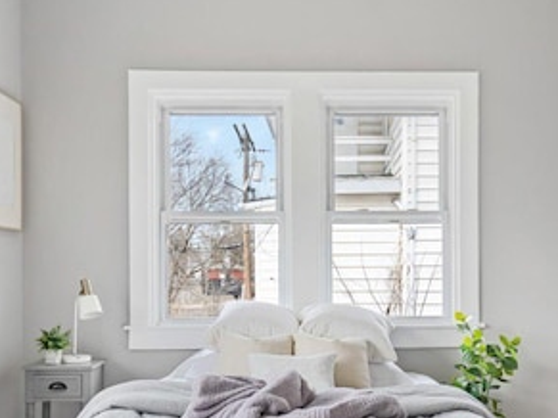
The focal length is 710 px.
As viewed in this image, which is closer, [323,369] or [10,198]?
[323,369]

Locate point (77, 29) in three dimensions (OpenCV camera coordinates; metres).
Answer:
(-1.14, -1.01, 4.25)

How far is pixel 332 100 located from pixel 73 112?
4.89 ft

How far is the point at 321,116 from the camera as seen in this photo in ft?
13.7

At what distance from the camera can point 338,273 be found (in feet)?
13.8

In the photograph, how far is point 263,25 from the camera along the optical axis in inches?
165

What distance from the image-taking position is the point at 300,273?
4.09 m

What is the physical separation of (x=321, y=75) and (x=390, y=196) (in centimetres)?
82

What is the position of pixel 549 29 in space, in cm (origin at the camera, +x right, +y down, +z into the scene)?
(159, -105, 415)

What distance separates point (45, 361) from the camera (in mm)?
3842

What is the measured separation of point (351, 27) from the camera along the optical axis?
4.19 m

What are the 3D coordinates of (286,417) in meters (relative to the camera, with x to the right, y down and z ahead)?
(0.03, 0.68, 2.25)

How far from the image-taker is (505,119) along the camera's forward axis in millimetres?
4123

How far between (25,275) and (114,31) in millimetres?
1482

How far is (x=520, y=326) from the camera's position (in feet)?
13.1

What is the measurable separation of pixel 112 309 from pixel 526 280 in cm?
241

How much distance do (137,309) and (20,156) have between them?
3.52 ft

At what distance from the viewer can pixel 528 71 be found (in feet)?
13.6

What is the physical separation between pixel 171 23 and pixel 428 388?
2578 mm

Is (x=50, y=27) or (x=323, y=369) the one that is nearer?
(x=323, y=369)

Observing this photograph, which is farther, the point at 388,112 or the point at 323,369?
the point at 388,112
